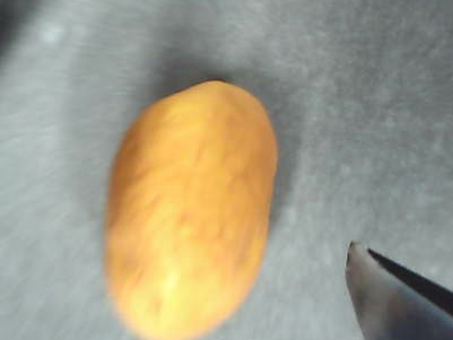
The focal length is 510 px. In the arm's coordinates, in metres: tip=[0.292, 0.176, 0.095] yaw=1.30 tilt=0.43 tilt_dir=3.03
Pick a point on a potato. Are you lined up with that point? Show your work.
Potato: at (190, 209)
Going straight down, the gripper lands at: (175, 246)
Gap right in the picture ≈ 0.004 m
Gap up in the picture ≈ 0.011 m
Picture right, in the arm's axes = (cos(yaw), sin(yaw)) = (cos(1.30), sin(1.30)) = (0.267, 0.964)
Picture up, in the arm's axes = (-sin(yaw), cos(yaw)) = (-0.964, 0.267)
Move = gap right × picture right + gap up × picture up = 0.004 × (0.267, 0.964) + 0.011 × (-0.964, 0.267) = (-0.010, 0.007) m
Target = tip + move = (0.292, 0.176) + (-0.010, 0.007) = (0.282, 0.183) m
Length of the move = √((-0.010)² + 0.007²) = 0.012 m
Lined up (within 0.02 m)? 0.012 < 0.02, so yes
